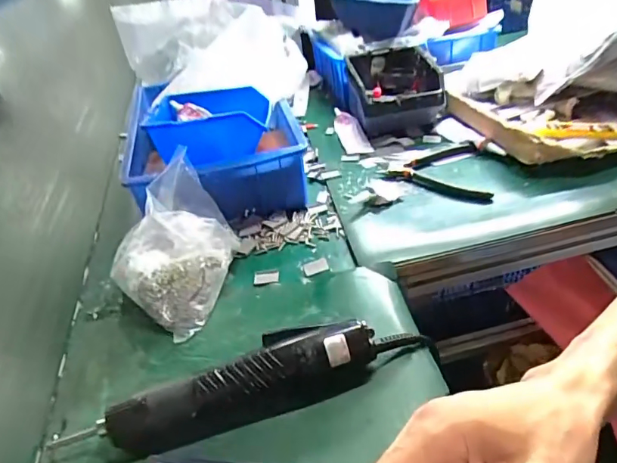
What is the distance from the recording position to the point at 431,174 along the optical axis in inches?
22.51

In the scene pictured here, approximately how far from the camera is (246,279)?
474 mm

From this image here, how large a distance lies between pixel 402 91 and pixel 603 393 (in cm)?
48.6

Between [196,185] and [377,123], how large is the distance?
28.3 centimetres

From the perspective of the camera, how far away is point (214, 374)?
1.128 ft

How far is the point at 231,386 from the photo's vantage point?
0.341 m

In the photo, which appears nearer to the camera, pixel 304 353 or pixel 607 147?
pixel 304 353

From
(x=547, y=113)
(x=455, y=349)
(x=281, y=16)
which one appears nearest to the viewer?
(x=547, y=113)

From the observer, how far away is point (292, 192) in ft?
1.798

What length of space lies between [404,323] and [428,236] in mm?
116

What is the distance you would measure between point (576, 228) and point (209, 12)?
1.864ft

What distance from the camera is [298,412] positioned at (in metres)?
0.352

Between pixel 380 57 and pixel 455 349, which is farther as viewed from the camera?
pixel 455 349

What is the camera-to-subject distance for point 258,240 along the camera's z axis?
51.5 centimetres

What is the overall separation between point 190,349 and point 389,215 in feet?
0.829

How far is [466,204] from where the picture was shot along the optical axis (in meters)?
0.519

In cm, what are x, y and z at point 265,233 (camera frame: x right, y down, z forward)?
(-4.8, 0.2, 52.2)

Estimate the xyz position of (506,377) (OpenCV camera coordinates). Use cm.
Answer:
(43.1, 31.8, 98.2)

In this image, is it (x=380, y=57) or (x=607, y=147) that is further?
(x=380, y=57)

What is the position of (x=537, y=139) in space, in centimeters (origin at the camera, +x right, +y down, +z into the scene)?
(26.9, -10.8, 53.0)

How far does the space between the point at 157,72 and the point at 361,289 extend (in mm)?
545

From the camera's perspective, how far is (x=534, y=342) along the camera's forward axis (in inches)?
41.90

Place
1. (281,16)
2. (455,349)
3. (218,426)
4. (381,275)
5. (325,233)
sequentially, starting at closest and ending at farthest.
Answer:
(218,426) → (381,275) → (325,233) → (281,16) → (455,349)
